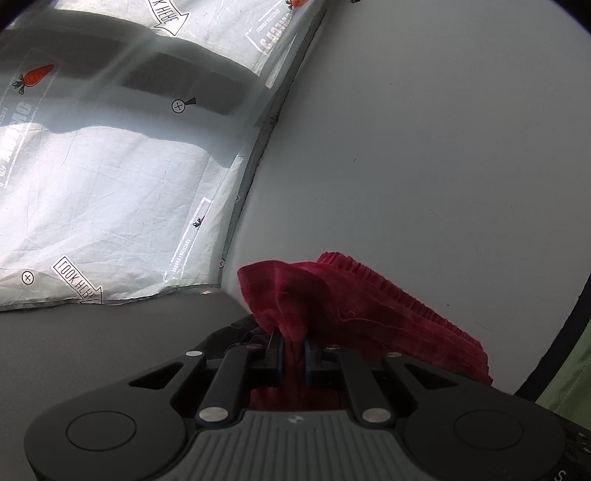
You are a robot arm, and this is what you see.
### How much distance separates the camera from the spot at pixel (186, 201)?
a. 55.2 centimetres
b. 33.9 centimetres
a

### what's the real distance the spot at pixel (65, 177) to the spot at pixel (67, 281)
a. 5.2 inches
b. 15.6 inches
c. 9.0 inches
c

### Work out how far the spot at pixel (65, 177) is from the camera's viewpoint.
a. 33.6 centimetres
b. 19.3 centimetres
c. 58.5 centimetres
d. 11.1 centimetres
a

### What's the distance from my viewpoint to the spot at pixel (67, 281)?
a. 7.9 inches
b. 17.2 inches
b

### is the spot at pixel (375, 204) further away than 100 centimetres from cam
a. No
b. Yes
a

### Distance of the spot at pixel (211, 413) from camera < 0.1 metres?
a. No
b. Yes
b

